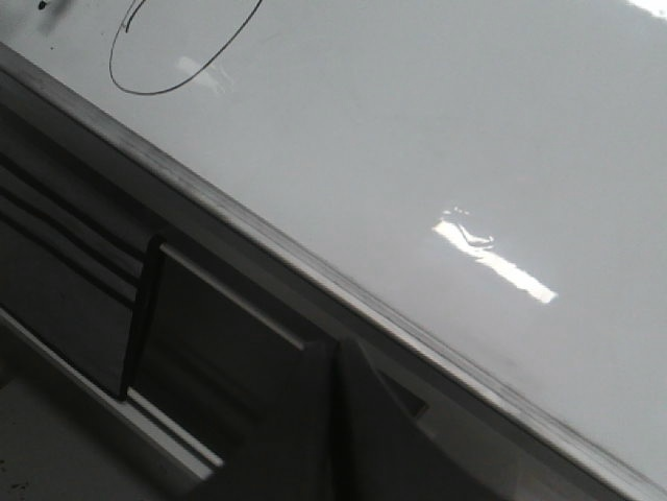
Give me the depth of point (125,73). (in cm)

43.7

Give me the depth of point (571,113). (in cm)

35.5

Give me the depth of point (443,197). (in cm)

37.6

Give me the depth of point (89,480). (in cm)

99.7

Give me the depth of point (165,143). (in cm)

42.7

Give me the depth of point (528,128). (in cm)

36.2

